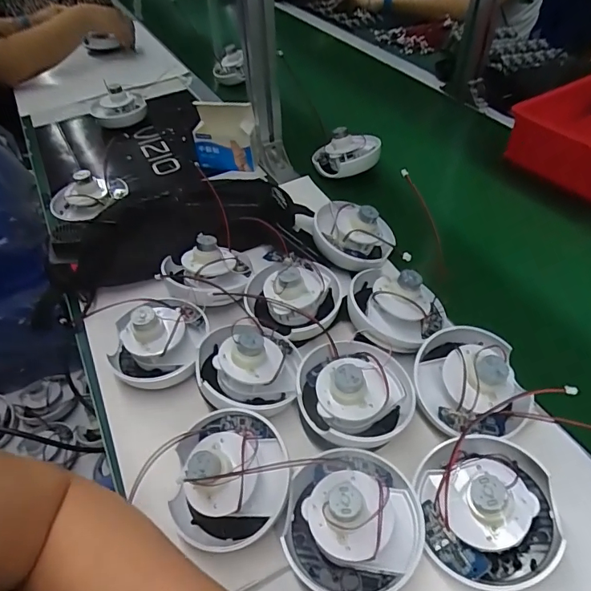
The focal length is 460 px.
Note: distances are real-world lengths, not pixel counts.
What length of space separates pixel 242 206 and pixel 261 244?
0.181 feet

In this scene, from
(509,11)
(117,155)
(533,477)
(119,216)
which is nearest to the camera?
(533,477)

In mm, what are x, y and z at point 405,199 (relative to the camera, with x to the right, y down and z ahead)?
(187, -164, 776)

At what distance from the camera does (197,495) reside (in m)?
0.355

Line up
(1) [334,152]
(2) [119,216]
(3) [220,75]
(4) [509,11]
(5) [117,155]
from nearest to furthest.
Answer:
(2) [119,216]
(1) [334,152]
(5) [117,155]
(3) [220,75]
(4) [509,11]

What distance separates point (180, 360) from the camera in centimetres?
46.3

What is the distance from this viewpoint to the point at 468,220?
0.832 metres

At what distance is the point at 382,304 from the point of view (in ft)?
1.544

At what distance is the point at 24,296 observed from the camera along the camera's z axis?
0.788 meters

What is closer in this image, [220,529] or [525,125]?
[220,529]

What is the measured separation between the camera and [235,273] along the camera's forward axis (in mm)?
522

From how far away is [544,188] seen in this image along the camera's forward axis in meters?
0.716

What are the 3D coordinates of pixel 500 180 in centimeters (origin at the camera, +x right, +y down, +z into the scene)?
(37.1, -20.9, 82.5)

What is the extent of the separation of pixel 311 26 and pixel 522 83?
597 millimetres

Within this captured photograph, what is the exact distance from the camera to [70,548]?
0.308 metres

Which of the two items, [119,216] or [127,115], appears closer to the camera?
[119,216]

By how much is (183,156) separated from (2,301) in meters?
0.392

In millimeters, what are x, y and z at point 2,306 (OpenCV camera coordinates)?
(-488, 19, 759)

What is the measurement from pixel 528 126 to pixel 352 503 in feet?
2.111

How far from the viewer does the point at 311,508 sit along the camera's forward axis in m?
0.343

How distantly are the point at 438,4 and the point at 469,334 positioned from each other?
1.114 m

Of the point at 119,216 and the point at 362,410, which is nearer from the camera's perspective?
the point at 362,410

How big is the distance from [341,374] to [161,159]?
20.62 inches
